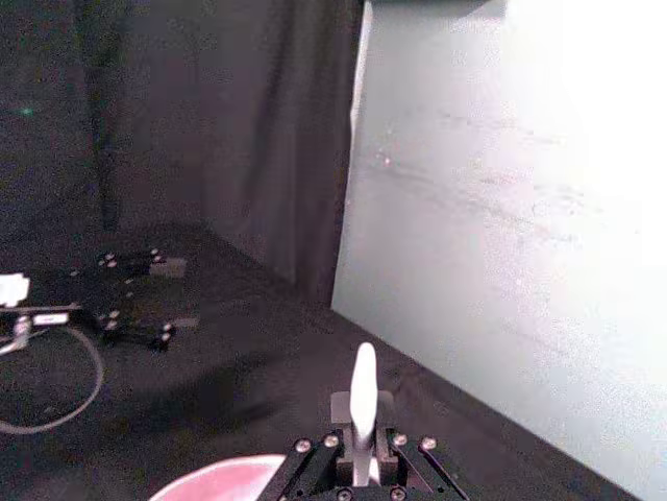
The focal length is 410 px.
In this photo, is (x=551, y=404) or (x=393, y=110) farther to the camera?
(x=393, y=110)

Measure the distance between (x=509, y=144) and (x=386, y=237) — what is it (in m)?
0.317

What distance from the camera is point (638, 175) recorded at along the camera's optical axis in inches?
22.69

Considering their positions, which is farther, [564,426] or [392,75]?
[392,75]

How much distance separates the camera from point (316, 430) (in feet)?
1.311

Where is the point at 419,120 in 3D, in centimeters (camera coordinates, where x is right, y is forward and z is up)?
(16.9, 79.7, 25.4)

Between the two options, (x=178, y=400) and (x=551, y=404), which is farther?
(x=551, y=404)

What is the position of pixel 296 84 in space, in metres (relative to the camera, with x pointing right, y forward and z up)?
(-0.074, 0.836, 0.341)

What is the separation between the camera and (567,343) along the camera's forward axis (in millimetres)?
683

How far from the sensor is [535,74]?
2.105ft

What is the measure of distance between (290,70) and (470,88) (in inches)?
13.90

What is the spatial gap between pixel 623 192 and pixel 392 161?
413 millimetres

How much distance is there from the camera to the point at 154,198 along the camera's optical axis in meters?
0.823

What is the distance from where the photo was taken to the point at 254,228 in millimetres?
940

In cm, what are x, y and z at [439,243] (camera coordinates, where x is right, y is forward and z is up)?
(21.1, 81.4, 1.5)

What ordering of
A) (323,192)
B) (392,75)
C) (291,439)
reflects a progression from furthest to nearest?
(323,192), (392,75), (291,439)

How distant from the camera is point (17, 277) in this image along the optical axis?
33.1 centimetres

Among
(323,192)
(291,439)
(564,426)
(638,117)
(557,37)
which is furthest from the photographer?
(323,192)

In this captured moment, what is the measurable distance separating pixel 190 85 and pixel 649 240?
31.32 inches

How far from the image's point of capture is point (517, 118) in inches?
26.47

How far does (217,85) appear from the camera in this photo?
779 millimetres

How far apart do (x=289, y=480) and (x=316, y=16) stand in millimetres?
859

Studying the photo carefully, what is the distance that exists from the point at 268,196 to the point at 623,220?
2.169ft
